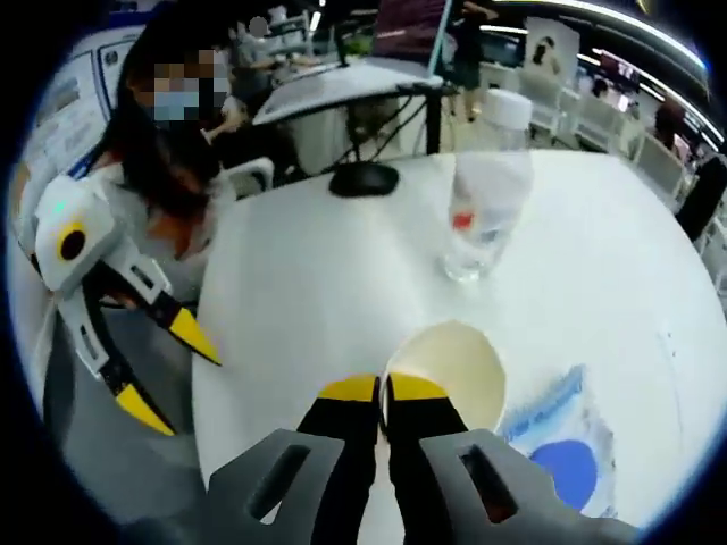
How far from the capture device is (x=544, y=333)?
18.0cm

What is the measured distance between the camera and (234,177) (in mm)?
776

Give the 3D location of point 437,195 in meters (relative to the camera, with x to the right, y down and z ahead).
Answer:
(0.088, -0.097, 0.313)

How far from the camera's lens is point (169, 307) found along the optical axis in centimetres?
12.3

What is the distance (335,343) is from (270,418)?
9.0 cm

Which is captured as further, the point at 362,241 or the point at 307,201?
the point at 307,201

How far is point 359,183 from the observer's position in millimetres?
314

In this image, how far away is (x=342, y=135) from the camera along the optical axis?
1.500m

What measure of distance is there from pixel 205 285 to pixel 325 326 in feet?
0.580

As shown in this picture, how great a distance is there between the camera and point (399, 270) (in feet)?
0.791

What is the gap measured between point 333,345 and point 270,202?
252 millimetres

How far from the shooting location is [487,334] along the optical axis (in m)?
0.190

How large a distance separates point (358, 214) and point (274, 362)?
7.89 inches

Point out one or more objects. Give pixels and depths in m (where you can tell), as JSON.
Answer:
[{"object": "bottle", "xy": [483, 216], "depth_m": 0.154}, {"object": "seated person", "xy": [170, 148]}]

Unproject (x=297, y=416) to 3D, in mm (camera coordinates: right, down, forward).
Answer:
(-61, 120, 160)

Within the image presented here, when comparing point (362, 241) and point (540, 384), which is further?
point (362, 241)

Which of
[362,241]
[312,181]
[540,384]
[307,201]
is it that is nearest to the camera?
[540,384]

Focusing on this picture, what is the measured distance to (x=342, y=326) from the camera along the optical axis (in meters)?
0.209
